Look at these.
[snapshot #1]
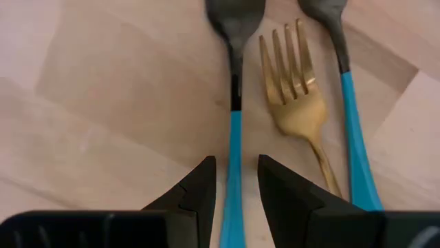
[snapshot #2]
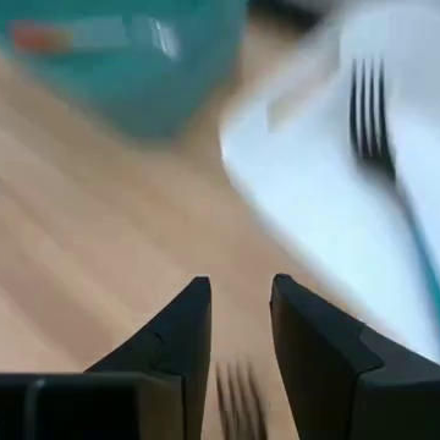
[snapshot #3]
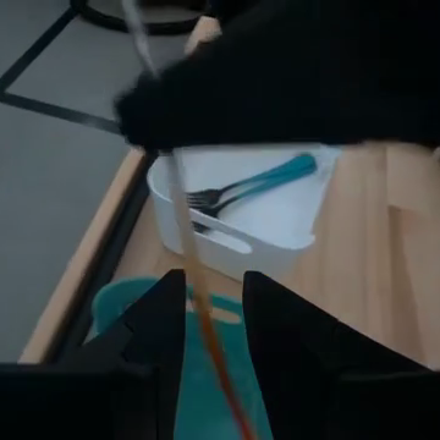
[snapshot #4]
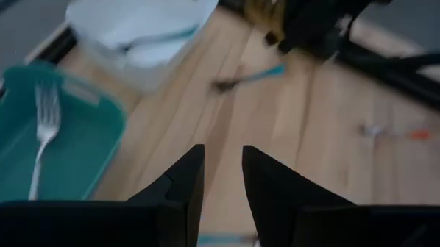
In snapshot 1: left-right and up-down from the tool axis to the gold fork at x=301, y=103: Right 3 centimetres and up 3 centimetres.
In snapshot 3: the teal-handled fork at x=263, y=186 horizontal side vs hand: Right.
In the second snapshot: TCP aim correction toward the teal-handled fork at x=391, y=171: Right 10 centimetres and up 0 centimetres.
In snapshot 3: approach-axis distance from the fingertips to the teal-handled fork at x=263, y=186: 31 centimetres.
